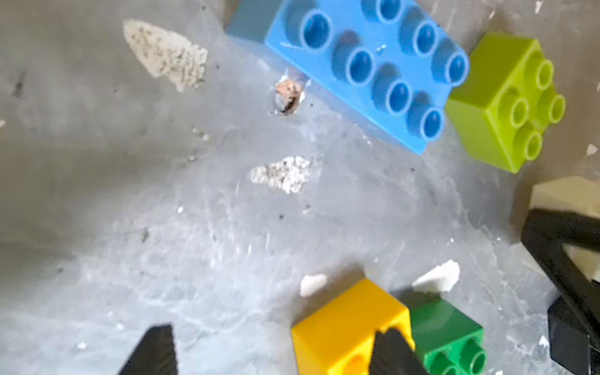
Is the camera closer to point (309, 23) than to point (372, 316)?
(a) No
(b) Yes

(b)

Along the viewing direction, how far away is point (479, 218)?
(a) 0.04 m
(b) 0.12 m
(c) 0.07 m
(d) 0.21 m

(d)

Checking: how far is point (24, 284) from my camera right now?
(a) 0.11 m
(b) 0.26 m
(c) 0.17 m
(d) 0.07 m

(a)

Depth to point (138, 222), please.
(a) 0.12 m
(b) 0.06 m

(a)

